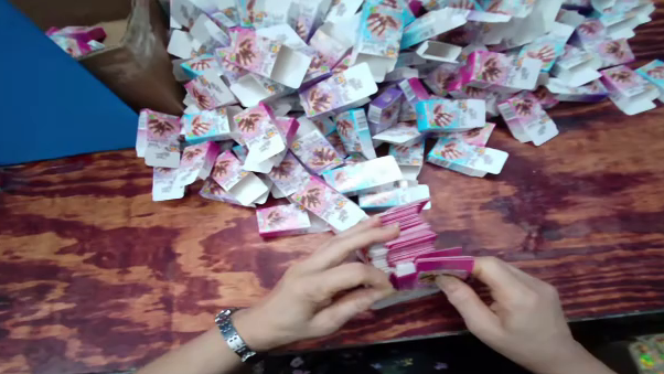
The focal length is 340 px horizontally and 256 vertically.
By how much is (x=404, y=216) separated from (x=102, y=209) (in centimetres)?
38.6

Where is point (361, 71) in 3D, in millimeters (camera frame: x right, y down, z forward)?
(29, -147, 361)

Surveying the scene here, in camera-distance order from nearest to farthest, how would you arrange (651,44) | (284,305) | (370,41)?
(284,305)
(370,41)
(651,44)

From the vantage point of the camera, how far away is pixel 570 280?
0.351 m

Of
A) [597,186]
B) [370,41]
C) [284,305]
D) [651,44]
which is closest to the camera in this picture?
[284,305]

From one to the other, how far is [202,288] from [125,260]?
11.0cm

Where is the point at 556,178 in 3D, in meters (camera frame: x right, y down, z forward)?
(0.264, -0.011, 0.412)

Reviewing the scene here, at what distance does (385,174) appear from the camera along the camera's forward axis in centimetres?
39.0

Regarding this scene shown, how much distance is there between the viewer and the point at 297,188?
1.292 ft

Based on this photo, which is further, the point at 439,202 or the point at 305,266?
the point at 439,202

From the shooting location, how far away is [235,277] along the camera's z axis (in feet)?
1.231

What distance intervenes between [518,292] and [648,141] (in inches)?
14.06

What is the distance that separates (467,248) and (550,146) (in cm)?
20.4

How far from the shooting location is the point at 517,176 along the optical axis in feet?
1.370

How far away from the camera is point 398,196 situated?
39.8 centimetres

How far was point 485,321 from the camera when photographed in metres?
0.252

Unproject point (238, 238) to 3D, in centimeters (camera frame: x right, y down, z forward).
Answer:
(-11.1, 8.3, 40.0)

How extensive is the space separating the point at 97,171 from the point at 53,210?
8.6 cm

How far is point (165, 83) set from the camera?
43.3cm

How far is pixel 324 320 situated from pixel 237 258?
184 millimetres

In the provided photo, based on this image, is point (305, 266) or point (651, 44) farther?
point (651, 44)

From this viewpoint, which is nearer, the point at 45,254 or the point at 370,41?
the point at 370,41

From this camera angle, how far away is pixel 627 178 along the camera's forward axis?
407 mm
